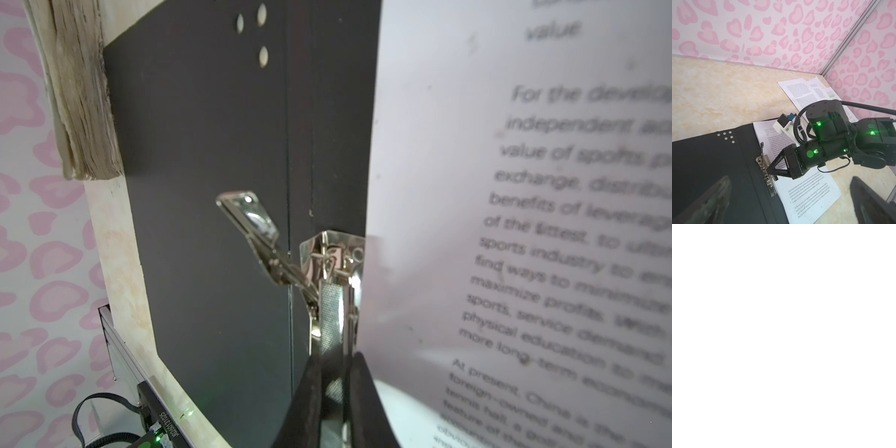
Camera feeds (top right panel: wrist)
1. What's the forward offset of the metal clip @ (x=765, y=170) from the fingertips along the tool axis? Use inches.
about 7 in
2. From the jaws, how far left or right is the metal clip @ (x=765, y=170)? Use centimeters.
6 cm to the left
